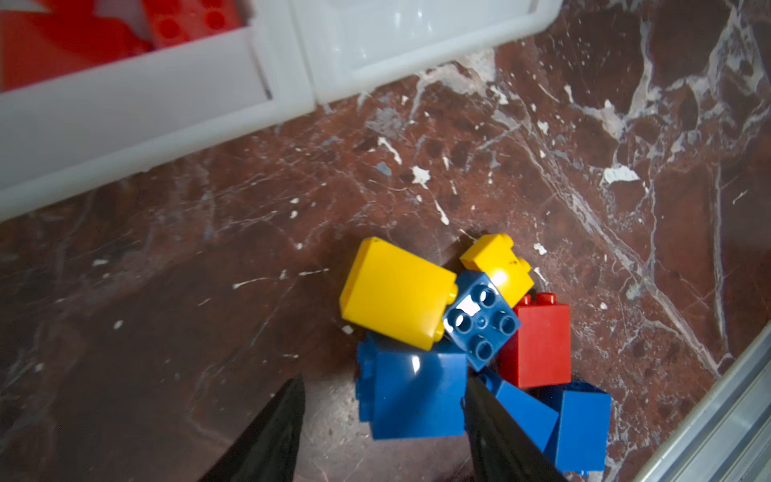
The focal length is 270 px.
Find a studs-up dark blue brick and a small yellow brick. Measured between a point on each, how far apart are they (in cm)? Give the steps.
Studs-up dark blue brick: pixel (479, 319), depth ≈ 12.8 cm
Small yellow brick: pixel (498, 263), depth ≈ 13.5 cm
Offset across the image ≈ 2.7 cm
Depth offset = 13.5 − 12.8 = 0.7 cm
Distance = √(offset across the image² + depth offset²) = √(2.7² + 0.7²) = 2.8 cm
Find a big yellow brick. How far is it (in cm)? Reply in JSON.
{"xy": [396, 296], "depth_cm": 10.8}
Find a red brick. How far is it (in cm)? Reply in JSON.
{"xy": [538, 346], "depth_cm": 13.9}
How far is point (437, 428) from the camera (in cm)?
11.0
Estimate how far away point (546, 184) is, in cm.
16.0
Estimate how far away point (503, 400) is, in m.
0.134
